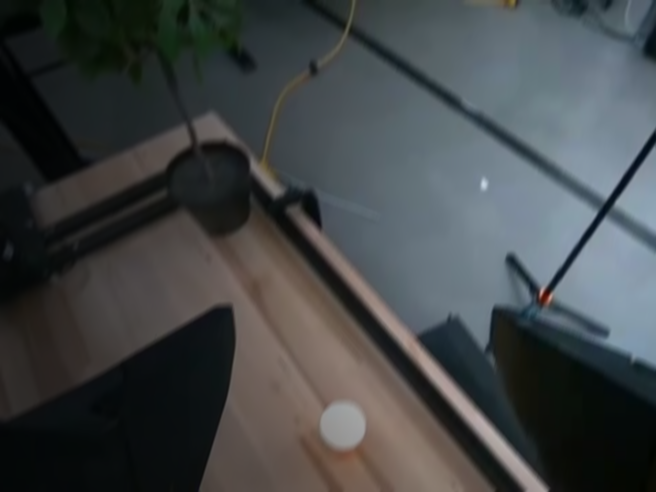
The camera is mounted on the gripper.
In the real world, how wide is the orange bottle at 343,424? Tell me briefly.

It measures about 4.9 cm.

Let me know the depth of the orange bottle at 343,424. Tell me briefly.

About 44.0 cm from the camera.

